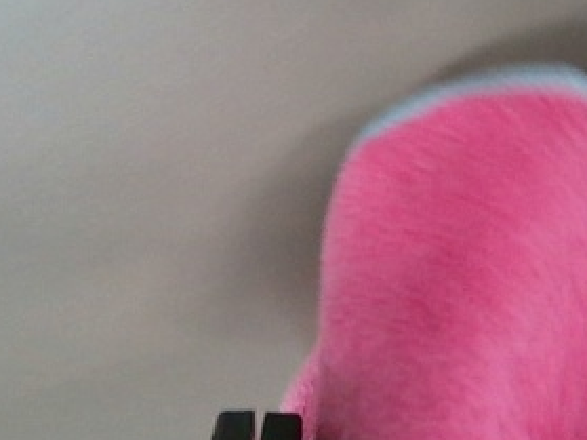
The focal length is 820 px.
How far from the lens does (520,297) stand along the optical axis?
162 millimetres

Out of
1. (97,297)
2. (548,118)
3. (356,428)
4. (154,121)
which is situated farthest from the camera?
(97,297)

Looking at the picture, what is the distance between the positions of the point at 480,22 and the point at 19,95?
113 mm

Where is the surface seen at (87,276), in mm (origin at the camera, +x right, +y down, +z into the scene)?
(-55, 15, 222)

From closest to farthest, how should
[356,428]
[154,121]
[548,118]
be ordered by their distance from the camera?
[356,428], [548,118], [154,121]

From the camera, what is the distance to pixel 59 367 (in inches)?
9.29

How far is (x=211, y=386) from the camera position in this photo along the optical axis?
23.6cm

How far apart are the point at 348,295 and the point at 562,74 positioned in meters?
0.07

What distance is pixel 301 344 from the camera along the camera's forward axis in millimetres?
228

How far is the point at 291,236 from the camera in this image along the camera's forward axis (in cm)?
21.4

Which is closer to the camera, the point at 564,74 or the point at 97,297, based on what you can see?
the point at 564,74

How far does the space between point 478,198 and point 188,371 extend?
0.346 feet

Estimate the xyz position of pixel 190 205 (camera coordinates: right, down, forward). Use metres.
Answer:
(-0.026, -0.004, 0.211)

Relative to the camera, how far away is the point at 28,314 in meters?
0.23

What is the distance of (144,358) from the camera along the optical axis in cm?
23.3

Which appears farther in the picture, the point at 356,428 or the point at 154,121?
the point at 154,121

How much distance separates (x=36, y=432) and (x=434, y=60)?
159mm

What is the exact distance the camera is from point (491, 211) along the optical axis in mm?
167

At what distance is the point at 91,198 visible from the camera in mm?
212

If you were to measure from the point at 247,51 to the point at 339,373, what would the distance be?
0.264 ft

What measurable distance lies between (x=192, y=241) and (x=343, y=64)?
0.203 ft

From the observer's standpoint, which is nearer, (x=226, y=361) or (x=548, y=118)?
(x=548, y=118)

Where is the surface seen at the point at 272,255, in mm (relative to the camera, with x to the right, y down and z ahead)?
(-5, 9, 216)
